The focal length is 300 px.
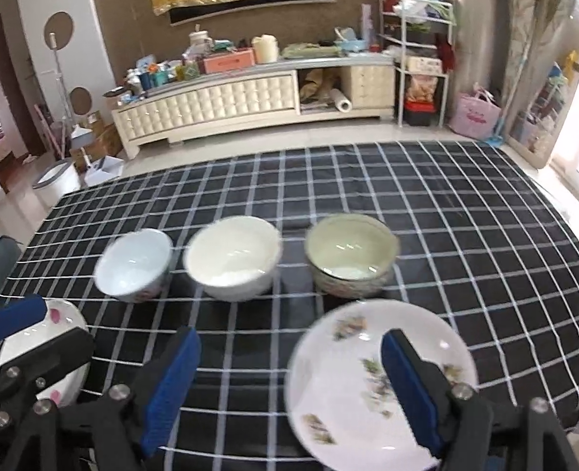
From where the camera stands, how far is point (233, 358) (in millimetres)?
293

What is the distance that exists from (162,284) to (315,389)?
8.66 inches

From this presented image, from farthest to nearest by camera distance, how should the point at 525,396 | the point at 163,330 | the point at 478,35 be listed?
the point at 478,35, the point at 163,330, the point at 525,396

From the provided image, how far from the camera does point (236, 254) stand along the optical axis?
0.38 meters

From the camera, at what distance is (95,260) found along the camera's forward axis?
431 millimetres

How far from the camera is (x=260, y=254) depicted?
372 mm

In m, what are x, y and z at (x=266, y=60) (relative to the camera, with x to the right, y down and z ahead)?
(-0.128, -0.982, 1.444)

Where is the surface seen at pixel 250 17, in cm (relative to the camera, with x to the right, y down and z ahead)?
(-24.4, -138.6, 148.6)

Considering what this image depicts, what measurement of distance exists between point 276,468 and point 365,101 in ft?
5.98

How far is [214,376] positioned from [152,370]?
0.23 metres

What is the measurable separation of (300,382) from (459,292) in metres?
0.23

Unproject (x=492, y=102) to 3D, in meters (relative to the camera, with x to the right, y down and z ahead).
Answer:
(1.242, -0.845, 1.366)

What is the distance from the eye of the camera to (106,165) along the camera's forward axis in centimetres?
158.8

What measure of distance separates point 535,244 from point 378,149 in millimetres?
366

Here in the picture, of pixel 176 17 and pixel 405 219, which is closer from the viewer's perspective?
pixel 405 219

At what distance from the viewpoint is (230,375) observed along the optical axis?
0.28 meters

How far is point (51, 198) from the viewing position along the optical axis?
1391 mm

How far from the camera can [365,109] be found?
1662 mm

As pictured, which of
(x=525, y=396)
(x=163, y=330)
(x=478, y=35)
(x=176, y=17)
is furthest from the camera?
(x=176, y=17)

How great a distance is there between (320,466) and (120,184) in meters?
0.68

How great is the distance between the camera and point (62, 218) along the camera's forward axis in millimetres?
552

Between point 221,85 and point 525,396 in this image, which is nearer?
point 525,396
